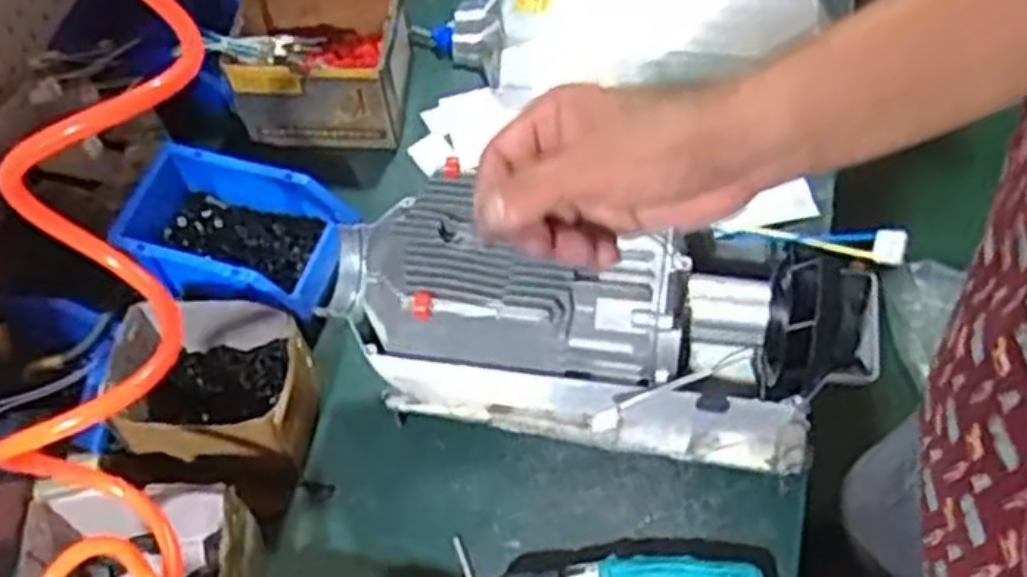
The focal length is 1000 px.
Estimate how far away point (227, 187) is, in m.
0.829
